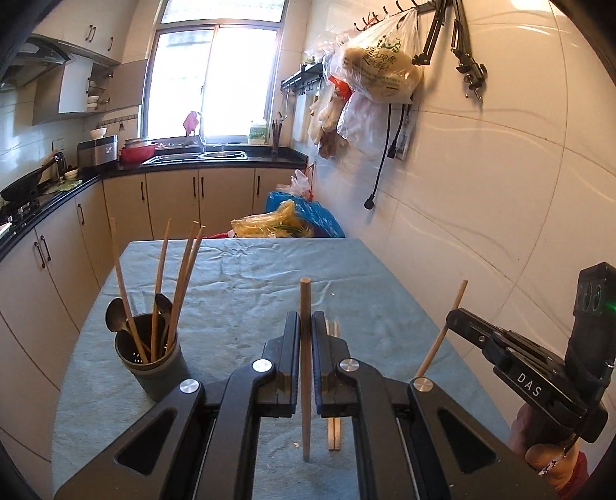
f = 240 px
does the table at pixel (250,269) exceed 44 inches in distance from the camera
no
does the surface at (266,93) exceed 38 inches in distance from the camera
yes
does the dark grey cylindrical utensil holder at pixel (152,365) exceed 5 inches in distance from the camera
yes
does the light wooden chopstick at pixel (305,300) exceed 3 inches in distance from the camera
yes
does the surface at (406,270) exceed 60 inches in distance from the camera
no
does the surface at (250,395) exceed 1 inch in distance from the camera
yes
